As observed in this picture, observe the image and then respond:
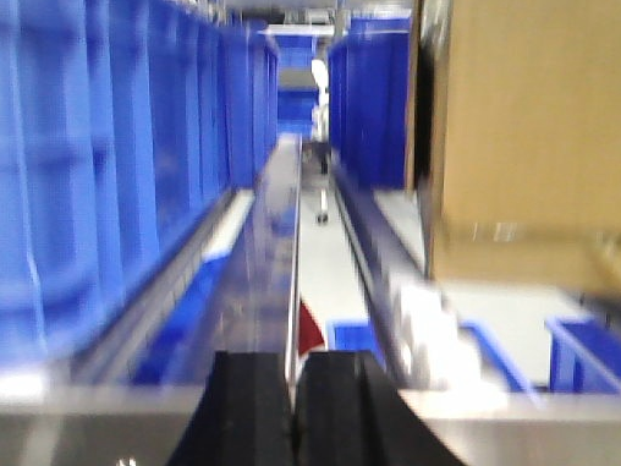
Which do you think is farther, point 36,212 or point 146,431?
point 36,212

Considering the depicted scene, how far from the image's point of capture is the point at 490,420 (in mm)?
209

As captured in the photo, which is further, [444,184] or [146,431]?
[444,184]

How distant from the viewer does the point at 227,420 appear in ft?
0.288

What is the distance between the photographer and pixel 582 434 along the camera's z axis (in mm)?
208

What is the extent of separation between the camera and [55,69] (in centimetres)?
24.4

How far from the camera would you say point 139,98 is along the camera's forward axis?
0.337m

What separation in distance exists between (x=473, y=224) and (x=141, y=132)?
190 mm

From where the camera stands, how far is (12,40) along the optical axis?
0.213m

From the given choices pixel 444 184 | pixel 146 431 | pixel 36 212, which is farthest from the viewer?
pixel 444 184

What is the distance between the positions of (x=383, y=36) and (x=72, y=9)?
50.9 centimetres

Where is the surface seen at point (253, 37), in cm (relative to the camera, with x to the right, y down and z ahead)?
(-6.2, -21.2, 65.8)

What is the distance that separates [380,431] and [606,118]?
0.272 meters

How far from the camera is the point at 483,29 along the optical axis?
0.964 ft

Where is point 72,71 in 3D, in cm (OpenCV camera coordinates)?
(-10.0, -6.8, 25.4)

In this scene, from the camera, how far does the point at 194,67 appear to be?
0.492m

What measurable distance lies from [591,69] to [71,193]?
9.74 inches

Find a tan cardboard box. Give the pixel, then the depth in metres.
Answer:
(562,94), 0.302 metres
